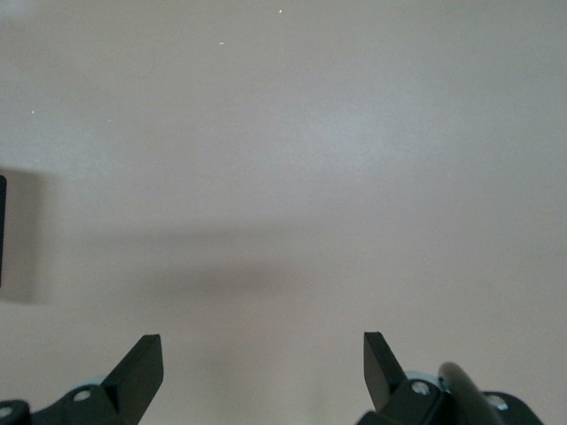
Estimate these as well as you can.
### The spot at pixel [235, 221] closer than 50 inches to the lens?
Yes

### Quick one: depth of the spot at pixel [131, 131]? A rough figure will do. Spell it out.
Twenty-four inches

### Please report the distance between the lens and the spot at pixel [217, 36]. A rough figure will do. Spell it out.
Twenty-three inches

